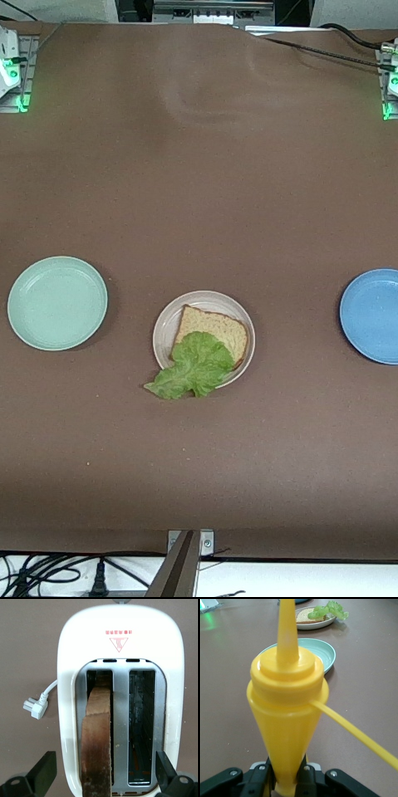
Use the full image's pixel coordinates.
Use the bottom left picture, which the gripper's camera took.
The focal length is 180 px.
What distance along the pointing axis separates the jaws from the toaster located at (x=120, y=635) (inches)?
0.3 in

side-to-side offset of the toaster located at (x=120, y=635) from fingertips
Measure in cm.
1.3 cm right

